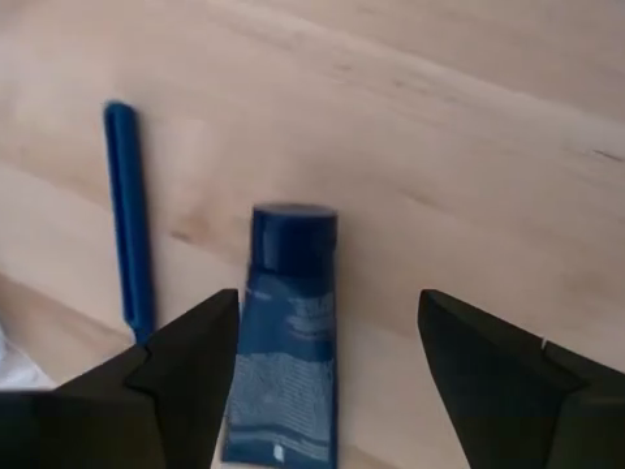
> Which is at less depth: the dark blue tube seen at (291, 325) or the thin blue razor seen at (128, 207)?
dark blue tube
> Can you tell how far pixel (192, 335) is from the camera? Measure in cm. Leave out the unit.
7.6
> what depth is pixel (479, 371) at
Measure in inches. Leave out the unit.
3.2
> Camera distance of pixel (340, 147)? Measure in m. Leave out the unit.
0.153
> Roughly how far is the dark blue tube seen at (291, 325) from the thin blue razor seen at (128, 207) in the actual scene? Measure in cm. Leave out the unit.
7.8
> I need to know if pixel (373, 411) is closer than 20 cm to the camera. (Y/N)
Y.
